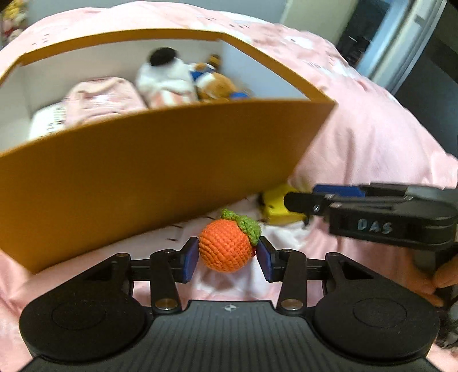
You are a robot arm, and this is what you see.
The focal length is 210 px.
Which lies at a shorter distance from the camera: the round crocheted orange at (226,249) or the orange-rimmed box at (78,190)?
orange-rimmed box
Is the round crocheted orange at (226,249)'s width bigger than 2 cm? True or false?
true
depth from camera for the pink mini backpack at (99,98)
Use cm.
18
